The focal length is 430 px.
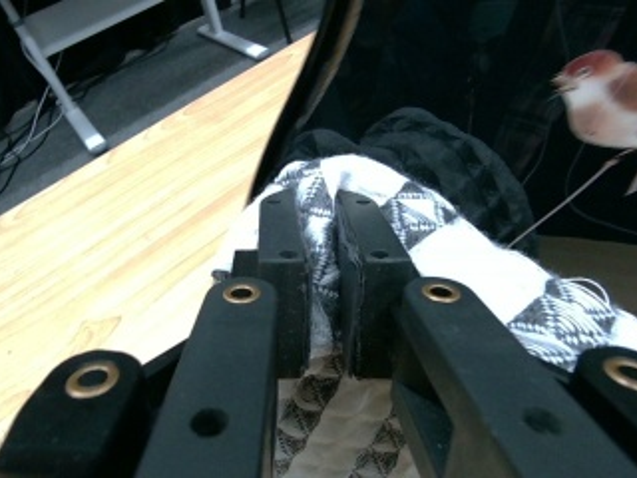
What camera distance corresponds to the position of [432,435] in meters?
0.068

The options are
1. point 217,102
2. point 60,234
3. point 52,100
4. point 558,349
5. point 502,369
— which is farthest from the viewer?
point 52,100

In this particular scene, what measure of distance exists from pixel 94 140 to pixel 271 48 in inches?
33.36

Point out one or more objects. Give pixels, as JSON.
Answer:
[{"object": "cloth", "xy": [480, 269]}]

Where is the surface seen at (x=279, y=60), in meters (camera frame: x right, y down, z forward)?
(-0.043, -0.195, 0.470)

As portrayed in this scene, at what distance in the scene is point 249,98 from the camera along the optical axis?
428 millimetres

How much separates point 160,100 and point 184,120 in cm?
150.1

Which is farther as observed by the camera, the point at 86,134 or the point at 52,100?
the point at 52,100

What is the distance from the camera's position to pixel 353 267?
84 millimetres

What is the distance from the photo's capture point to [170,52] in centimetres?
201.7

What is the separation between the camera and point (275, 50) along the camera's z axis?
73.28 inches

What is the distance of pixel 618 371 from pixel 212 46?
220.7cm

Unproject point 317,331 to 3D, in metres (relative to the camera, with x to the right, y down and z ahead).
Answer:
(0.000, 0.020, 0.091)

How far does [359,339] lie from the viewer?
82mm

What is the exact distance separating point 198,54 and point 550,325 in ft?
7.084

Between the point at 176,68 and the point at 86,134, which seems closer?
the point at 86,134

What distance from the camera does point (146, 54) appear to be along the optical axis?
80.43 inches

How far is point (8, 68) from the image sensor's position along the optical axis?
1.677m
